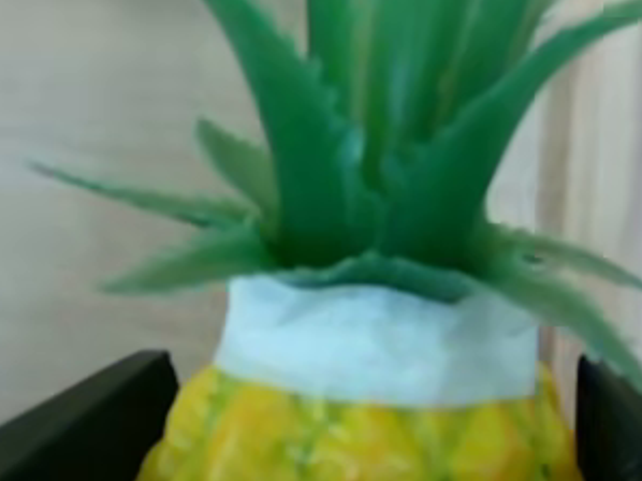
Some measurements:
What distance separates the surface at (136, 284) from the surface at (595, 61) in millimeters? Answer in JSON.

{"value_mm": 115}

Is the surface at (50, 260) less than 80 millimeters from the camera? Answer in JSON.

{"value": false}

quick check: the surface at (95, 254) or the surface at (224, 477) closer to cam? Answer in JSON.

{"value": "surface at (224, 477)"}

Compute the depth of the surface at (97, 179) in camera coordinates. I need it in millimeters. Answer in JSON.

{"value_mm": 179}

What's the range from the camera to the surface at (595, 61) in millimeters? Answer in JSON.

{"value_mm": 190}

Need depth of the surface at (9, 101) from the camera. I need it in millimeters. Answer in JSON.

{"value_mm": 179}

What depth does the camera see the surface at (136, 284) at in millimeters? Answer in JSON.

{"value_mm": 177}

